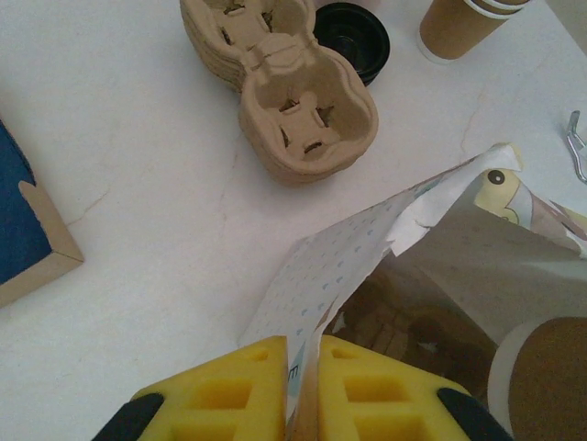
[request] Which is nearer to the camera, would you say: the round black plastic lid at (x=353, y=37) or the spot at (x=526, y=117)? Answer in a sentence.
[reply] Between the spot at (x=526, y=117) and the round black plastic lid at (x=353, y=37), the nearer to the camera turns out to be the round black plastic lid at (x=353, y=37).
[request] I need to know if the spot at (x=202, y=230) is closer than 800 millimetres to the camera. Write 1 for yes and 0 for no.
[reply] 1
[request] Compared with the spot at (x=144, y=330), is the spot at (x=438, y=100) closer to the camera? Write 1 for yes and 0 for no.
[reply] 0
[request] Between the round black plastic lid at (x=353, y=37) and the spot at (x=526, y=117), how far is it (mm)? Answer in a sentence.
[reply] The distance from the spot at (x=526, y=117) to the round black plastic lid at (x=353, y=37) is 250 millimetres.
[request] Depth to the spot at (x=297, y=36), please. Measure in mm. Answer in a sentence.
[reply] The image puts the spot at (x=297, y=36) at a depth of 317 millimetres.
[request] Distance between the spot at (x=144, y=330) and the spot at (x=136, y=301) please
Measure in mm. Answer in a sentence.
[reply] The distance separating the spot at (x=144, y=330) and the spot at (x=136, y=301) is roughly 25 millimetres.
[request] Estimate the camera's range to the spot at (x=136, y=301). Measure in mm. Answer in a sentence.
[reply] From the viewpoint of this photo, the spot at (x=136, y=301) is 311 millimetres away.
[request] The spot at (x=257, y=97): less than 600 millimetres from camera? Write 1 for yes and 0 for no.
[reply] 1
